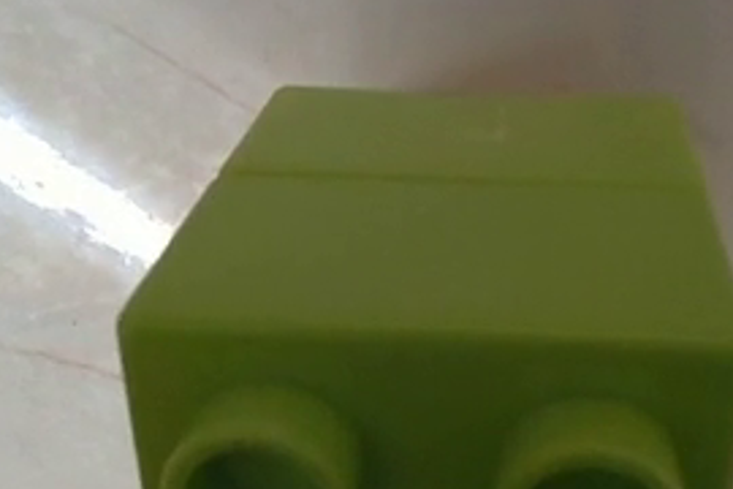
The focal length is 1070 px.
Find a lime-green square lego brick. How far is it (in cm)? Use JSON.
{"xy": [316, 129], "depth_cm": 9.0}
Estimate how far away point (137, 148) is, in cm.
13.0
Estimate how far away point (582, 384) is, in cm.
6.1
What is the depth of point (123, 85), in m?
0.127
